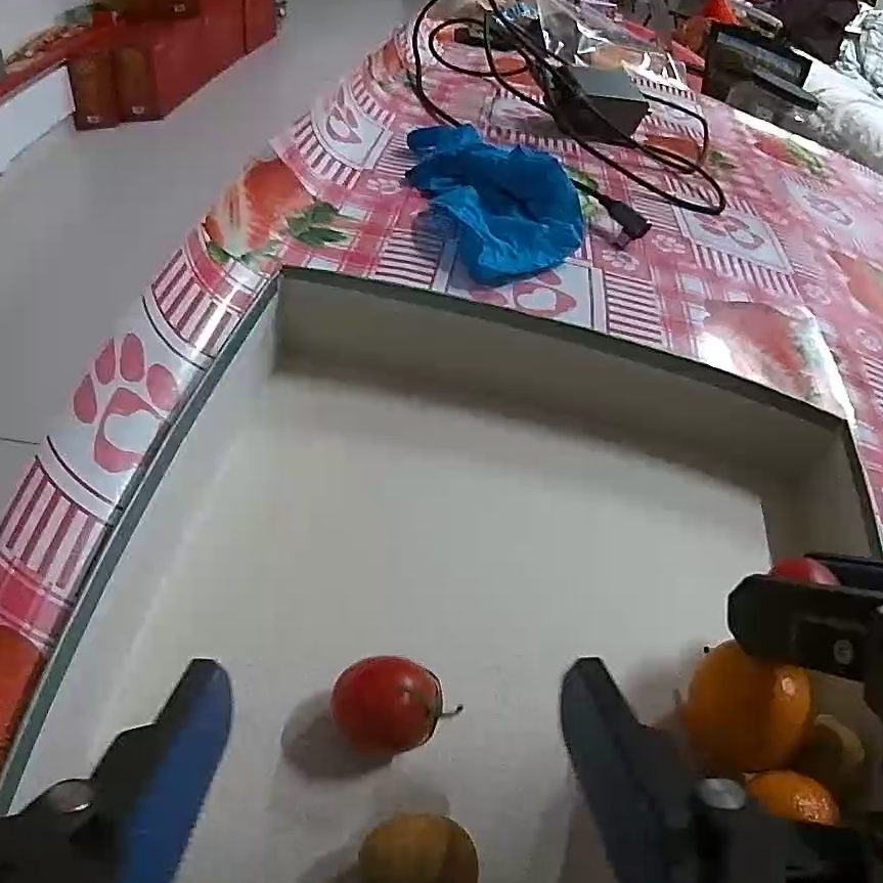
<question>distance from camera to the brown round fruit?</question>
<answer>10.7 centimetres</answer>
<question>Estimate depth: the blue crumpled cloth.</question>
<answer>28.0 centimetres</answer>
<question>Is the red tomato nearer the camera than the white tray, or is it the reverse?</question>
<answer>The red tomato</answer>
<question>Edge to edge, how wide is the red tomato?</question>
<answer>2.5 centimetres</answer>
<question>What is the distance between the blue crumpled cloth @ (502, 207) and the brown round fruit @ (417, 875), measured point to point?</question>
<answer>28.3 centimetres</answer>
